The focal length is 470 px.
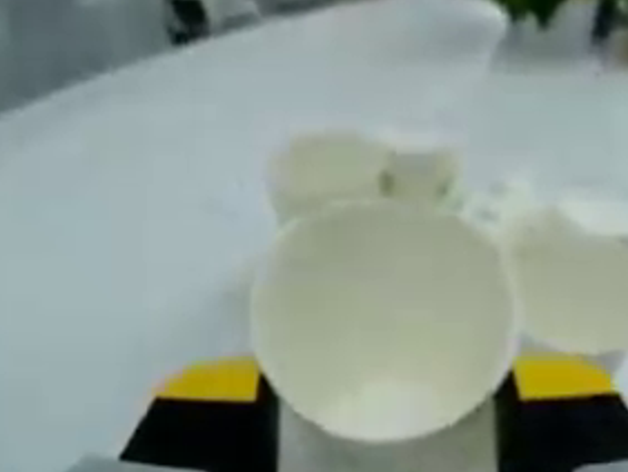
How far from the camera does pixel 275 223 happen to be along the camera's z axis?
38.1 cm

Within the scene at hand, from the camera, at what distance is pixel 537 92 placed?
0.541 metres

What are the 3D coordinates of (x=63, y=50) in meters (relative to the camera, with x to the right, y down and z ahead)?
(-0.509, -0.340, 0.797)

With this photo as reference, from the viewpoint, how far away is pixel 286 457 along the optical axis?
220 millimetres

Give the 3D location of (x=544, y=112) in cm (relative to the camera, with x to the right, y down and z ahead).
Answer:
(26.7, -13.8, 49.4)

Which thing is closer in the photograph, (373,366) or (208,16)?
(373,366)

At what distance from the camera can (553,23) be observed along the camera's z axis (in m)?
0.635

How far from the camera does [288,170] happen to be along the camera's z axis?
0.940 feet

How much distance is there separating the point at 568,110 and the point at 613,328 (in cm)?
42.5

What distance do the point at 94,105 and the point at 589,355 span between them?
0.744m

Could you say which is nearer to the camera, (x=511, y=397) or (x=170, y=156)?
(x=511, y=397)

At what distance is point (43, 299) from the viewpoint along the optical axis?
329 millimetres

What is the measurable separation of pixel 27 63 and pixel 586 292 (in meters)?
0.952

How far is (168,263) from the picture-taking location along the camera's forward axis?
13.98 inches

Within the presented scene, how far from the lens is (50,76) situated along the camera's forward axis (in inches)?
31.26

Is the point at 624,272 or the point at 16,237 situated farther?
the point at 16,237

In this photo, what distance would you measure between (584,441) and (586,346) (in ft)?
0.332
